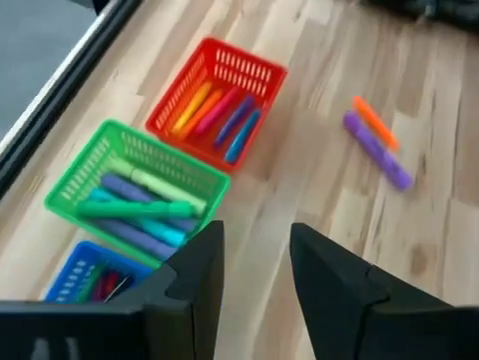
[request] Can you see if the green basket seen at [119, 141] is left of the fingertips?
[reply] Yes.
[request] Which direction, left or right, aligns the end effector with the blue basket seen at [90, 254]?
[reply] Left.
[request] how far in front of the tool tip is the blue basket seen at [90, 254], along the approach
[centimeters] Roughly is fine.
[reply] ~17 centimeters.
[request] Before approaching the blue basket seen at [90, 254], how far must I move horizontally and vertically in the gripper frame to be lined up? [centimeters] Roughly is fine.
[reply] Left: 15 centimeters, down: 12 centimeters.
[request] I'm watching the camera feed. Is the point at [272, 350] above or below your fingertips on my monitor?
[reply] Below.
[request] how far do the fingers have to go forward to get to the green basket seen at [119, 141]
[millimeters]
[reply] ~261 millimeters.
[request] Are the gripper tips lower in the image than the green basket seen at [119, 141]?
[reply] Yes.
